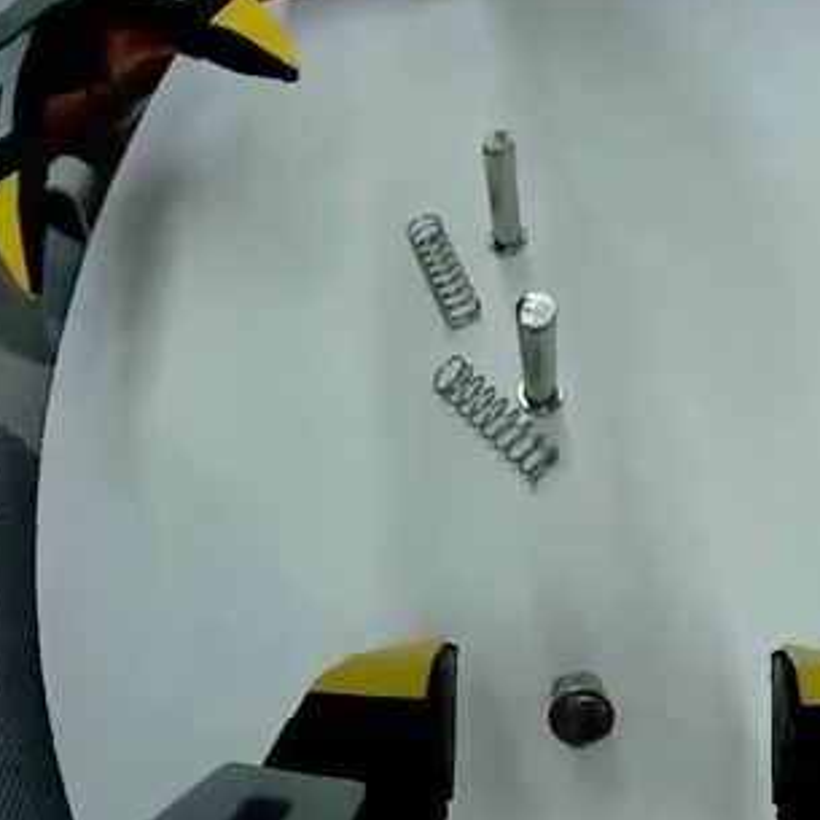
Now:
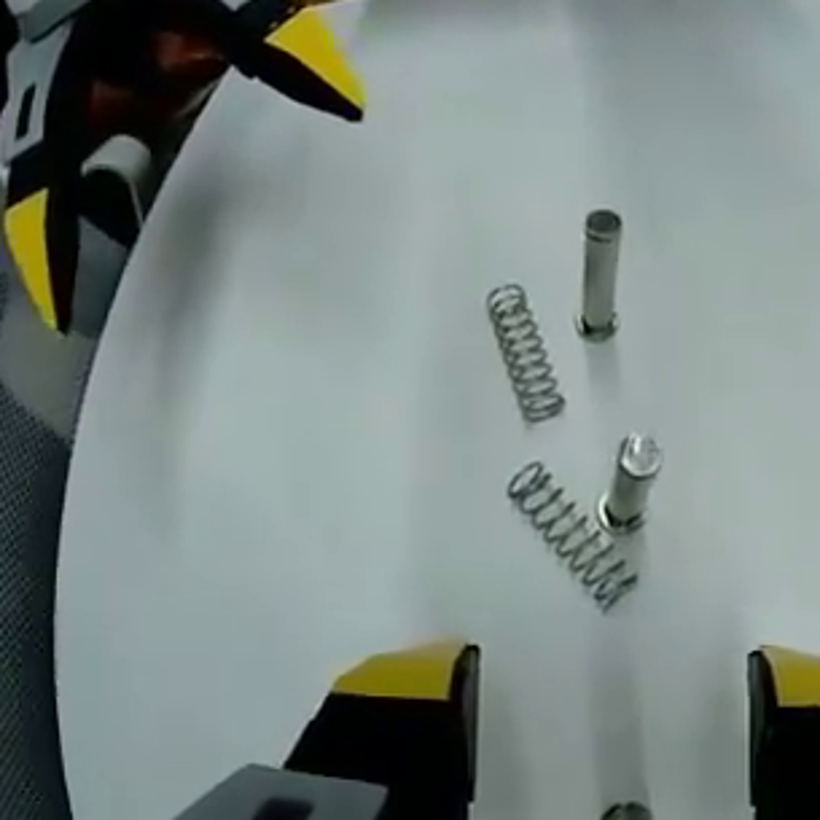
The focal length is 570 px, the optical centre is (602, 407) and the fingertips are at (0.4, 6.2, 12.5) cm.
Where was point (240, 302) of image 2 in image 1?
[193, 280]
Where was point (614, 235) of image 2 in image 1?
[508, 148]
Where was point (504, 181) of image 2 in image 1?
[423, 137]
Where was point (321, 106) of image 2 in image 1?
[262, 73]
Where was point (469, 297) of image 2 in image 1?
[394, 235]
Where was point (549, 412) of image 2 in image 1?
[469, 318]
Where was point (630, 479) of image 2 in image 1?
[532, 335]
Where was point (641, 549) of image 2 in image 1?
[561, 429]
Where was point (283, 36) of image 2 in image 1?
[226, 16]
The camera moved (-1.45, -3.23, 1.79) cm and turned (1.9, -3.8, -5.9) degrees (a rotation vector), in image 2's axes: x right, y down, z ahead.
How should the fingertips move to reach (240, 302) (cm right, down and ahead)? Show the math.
Same point in image 1: (193, 280)
Lens distortion: too large to triangulate
Depth: about 22.3 cm
Right of the camera: about -16.8 cm
Down from the camera: about -4.9 cm
From the fingertips = (right, down, depth) - fingertips = (-16.8, -4.9, 22.3) - (0.4, 6.2, 12.5) = (-17.2, -11.1, 9.8) cm
Would the fingertips close on that exact spot? no
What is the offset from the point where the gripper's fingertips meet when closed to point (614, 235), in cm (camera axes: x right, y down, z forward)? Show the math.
Same point in image 1: (508, 148)
Lens distortion: too large to triangulate
Depth: about 17.0 cm
Right of the camera: about 0.4 cm
Down from the camera: about -5.3 cm
From the fingertips = (right, down, depth) - fingertips = (0.4, -5.3, 17.0) - (0.4, 6.2, 12.5) = (0.0, -11.5, 4.5) cm
Would the fingertips close on that exact spot? no
